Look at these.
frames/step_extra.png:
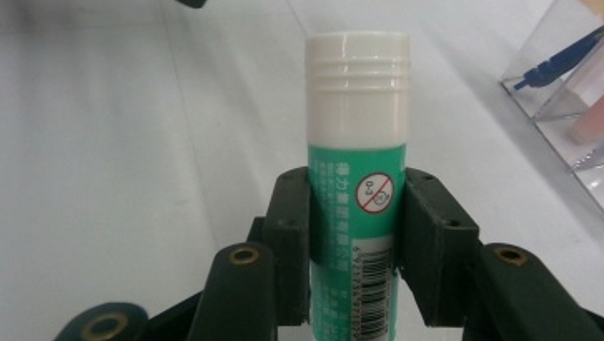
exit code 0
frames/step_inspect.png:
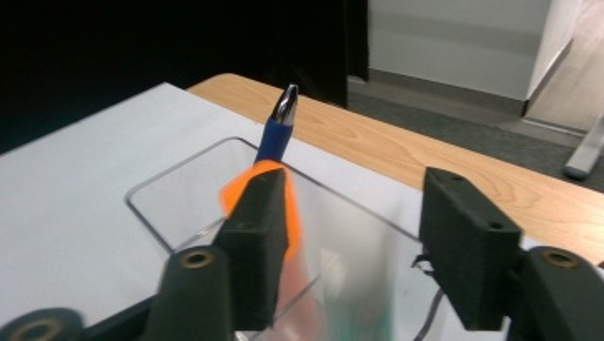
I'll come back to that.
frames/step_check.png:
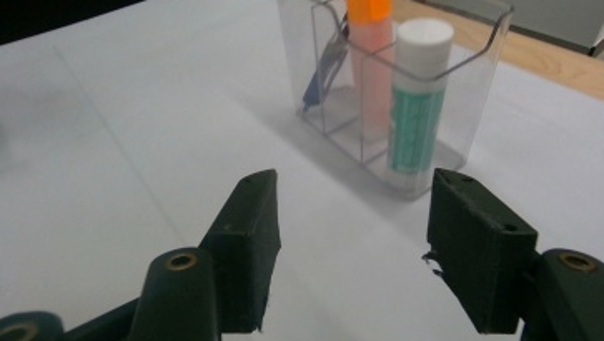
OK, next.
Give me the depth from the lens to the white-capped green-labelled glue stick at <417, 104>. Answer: 17.1 cm from the camera.
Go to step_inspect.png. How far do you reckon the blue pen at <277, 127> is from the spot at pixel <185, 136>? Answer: 28.0 cm or so.
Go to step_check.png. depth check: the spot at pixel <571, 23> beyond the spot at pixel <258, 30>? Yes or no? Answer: yes
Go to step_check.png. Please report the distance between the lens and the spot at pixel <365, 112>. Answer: The depth is 20.6 cm.
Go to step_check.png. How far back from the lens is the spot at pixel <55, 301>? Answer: Estimated at 19.9 cm.
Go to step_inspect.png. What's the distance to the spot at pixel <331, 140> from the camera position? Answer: About 39.1 cm from the camera.
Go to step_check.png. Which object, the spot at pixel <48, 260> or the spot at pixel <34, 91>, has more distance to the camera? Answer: That would be the spot at pixel <34, 91>.
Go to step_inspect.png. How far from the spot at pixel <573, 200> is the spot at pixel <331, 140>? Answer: Roughly 22.5 cm.
